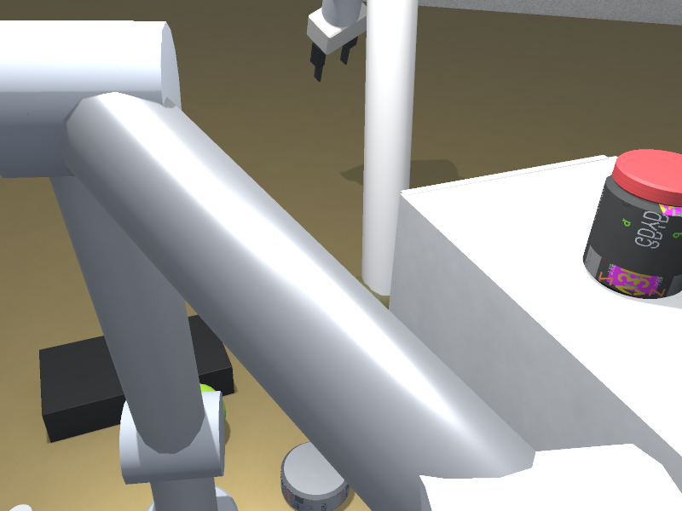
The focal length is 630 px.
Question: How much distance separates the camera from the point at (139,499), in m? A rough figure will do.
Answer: 0.75

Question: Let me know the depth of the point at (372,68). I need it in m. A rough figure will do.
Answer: 0.71

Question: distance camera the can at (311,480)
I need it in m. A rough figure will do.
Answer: 0.74

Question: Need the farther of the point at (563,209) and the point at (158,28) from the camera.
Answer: point at (563,209)

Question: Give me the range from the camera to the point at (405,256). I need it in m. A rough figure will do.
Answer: 0.69

